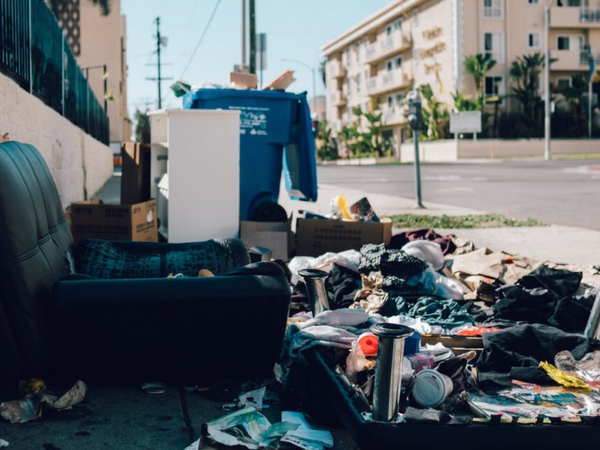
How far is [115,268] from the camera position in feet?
14.0

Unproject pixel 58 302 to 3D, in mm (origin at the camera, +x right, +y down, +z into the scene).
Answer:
(-1013, 326, 3113)

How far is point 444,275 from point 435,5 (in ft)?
167

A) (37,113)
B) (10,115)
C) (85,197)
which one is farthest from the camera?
(85,197)

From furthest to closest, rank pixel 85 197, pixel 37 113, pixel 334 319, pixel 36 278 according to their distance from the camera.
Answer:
pixel 85 197
pixel 37 113
pixel 334 319
pixel 36 278

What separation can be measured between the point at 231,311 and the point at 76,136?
813 centimetres

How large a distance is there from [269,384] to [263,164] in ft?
15.8

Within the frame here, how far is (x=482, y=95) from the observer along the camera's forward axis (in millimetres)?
49174

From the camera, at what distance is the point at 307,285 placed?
4426 mm

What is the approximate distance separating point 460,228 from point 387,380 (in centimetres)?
763

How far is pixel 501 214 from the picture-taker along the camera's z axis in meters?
12.1

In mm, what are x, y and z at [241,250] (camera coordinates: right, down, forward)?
(-360, 158, 4554)

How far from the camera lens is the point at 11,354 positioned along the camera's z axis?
3043 millimetres

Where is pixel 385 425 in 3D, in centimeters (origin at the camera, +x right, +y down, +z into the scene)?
(30, 72, 263)

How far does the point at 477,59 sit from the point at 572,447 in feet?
160

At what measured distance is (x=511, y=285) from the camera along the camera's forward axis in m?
5.08

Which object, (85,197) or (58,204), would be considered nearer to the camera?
(58,204)

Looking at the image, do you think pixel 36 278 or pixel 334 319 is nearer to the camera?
pixel 36 278

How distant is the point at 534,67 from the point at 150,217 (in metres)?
47.5

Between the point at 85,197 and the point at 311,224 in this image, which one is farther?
the point at 85,197

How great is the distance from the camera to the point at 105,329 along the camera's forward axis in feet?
10.5

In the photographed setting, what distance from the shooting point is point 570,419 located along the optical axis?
8.82 ft

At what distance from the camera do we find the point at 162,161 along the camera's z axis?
7.84m
